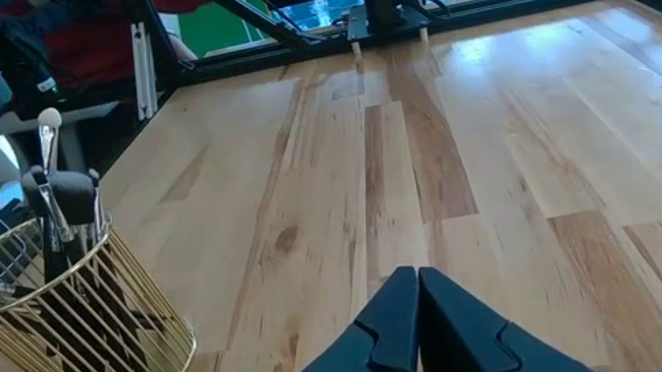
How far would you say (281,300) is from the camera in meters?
0.308

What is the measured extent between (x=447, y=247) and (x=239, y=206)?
204mm

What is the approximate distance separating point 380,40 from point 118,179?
41.8 cm

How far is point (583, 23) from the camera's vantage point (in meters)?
0.580

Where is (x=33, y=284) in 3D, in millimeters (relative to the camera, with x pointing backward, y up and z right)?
(-241, -51, -151)

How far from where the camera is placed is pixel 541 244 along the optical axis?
0.286 meters

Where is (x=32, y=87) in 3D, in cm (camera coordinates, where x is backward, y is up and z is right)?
(-82.0, 16.6, -50.6)

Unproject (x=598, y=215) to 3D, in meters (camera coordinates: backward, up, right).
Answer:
(-0.292, -0.021, 0.189)

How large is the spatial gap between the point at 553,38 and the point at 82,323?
595 millimetres

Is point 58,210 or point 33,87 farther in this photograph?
point 33,87

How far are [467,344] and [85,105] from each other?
879 mm

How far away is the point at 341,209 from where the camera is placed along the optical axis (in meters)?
0.377

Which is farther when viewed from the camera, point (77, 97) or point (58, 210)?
point (77, 97)

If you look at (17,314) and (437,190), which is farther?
(437,190)

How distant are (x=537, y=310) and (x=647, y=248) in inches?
3.44

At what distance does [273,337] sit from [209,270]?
0.318 ft

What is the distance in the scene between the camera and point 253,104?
626mm

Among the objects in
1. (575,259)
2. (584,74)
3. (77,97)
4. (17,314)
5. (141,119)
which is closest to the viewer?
(17,314)

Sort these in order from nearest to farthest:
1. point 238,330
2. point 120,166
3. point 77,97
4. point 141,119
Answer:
1. point 238,330
2. point 120,166
3. point 141,119
4. point 77,97

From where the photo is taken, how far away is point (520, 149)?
38.1 centimetres

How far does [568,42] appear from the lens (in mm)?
543

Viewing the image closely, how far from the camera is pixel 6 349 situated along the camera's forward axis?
22.4 centimetres

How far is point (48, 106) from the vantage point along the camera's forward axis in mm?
822
